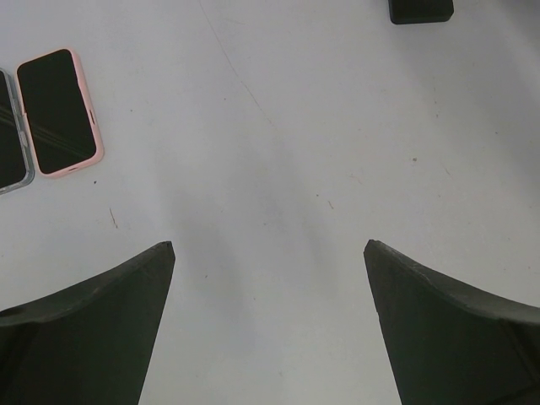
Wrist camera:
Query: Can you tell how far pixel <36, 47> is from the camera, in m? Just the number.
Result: 0.405
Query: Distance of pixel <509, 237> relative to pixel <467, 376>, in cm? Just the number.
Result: 33.6
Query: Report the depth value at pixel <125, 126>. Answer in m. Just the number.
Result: 0.382
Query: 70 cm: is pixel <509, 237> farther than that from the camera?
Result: No.
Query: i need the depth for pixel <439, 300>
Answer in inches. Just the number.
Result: 3.3
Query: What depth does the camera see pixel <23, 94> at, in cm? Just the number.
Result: 38.6
